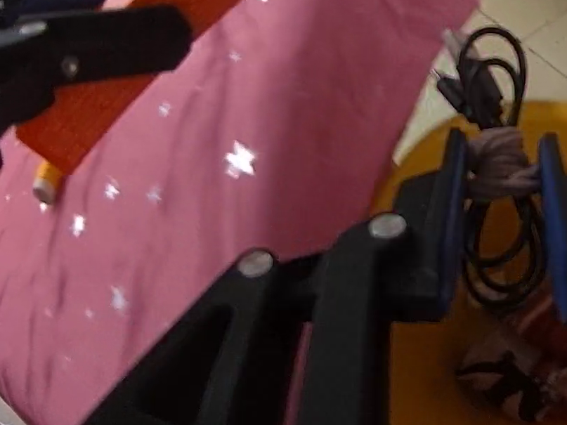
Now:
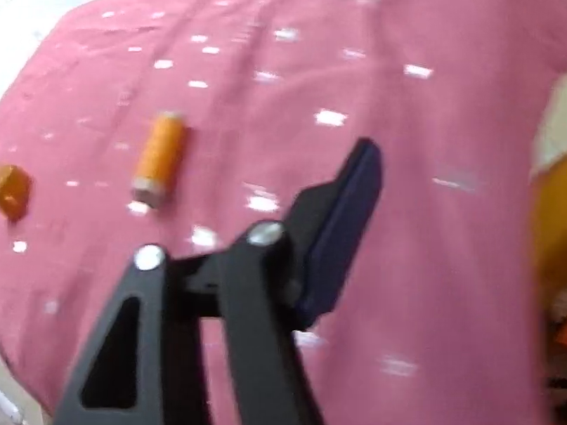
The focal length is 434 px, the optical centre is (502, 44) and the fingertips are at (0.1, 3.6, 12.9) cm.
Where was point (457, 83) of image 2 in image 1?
[262, 64]
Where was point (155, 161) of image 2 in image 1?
[46, 163]
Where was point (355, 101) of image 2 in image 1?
[184, 91]
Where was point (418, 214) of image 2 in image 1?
[204, 194]
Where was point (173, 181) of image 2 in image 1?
[62, 180]
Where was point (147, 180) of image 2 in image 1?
[40, 181]
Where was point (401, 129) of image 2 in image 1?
[210, 114]
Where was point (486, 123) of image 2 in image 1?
[276, 103]
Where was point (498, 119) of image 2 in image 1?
[290, 96]
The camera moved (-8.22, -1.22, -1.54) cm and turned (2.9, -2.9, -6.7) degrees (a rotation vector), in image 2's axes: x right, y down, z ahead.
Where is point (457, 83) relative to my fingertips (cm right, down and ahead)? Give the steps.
Same point in image 1: (262, 64)
Lens distortion: too large to triangulate
Depth ≈ 20.0 cm
Right of the camera = (x − centre x) × depth ÷ focal length = (457 − 502) × 20.0 ÷ 434 = -2.1 cm
Down from the camera = (y − centre y) × depth ÷ focal length = (83 − 44) × 20.0 ÷ 434 = 1.8 cm
From the fingertips = (right, down, depth) − fingertips = (-2.1, 1.8, 20.0) − (0.1, 3.6, 12.9) = (-2.2, -1.8, 7.1) cm
Between the fingers? no
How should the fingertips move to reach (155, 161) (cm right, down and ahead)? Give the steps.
Same point in image 1: (46, 163)
Lens distortion: too large to triangulate
Depth ≈ 15.4 cm
Right of the camera ≈ -16.8 cm
Down from the camera ≈ 5.7 cm
From the fingertips = (right, down, depth) − fingertips = (-16.8, 5.7, 15.4) − (0.1, 3.6, 12.9) = (-16.9, 2.1, 2.5) cm
Between the fingers? no
